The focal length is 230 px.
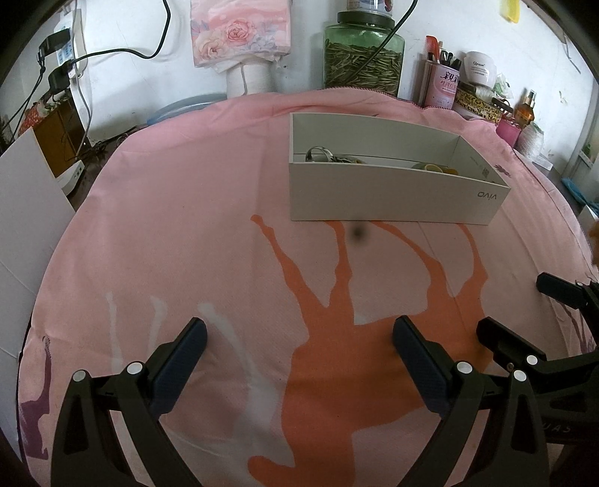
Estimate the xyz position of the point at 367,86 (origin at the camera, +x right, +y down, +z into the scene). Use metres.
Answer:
(0.097, -0.240, 0.254)

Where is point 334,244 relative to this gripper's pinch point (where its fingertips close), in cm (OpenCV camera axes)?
(2.2, -4.1, 1.8)

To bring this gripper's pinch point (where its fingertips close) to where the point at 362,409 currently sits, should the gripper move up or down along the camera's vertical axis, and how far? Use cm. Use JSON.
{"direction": "down", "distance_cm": 3.9}

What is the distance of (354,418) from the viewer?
8.6 centimetres

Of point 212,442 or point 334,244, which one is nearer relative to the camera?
point 212,442

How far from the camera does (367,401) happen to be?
0.297 feet

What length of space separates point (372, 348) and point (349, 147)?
18.2 centimetres

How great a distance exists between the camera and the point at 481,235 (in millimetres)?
155

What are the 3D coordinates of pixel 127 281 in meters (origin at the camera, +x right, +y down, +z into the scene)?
(-0.122, 0.019, 0.128)

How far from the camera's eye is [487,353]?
9.8cm

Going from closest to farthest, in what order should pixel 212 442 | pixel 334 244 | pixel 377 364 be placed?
pixel 212 442, pixel 377 364, pixel 334 244

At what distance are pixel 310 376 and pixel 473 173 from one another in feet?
0.757

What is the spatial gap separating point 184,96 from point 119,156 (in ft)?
0.672

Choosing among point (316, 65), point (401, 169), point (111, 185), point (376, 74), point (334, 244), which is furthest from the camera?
point (316, 65)

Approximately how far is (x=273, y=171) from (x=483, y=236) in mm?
196

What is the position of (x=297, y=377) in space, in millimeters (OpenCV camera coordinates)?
(-2, 59, 99)

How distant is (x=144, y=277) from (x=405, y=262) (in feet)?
0.579

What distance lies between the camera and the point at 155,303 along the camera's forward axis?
12.1cm

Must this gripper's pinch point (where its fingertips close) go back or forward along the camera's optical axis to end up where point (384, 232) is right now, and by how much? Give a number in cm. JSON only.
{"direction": "forward", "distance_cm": 2.4}

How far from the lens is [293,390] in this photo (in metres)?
0.095

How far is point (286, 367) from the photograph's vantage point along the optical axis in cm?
10.2

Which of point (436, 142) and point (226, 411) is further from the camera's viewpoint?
point (436, 142)

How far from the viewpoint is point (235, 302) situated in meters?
0.123

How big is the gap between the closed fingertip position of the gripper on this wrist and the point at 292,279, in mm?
21

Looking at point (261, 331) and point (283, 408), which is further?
point (261, 331)

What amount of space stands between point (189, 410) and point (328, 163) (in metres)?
0.151

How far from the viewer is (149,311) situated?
0.386 ft
